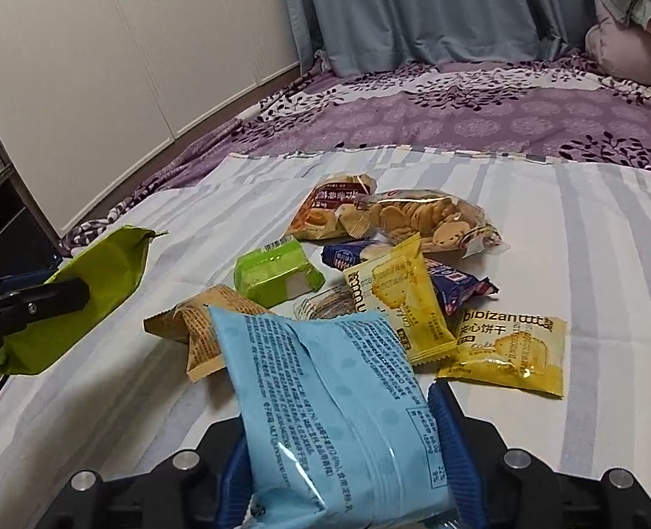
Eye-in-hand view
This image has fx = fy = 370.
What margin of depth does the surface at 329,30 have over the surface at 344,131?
17.2 inches
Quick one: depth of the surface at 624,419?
5.0 inches
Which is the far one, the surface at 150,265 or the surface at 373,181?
the surface at 150,265
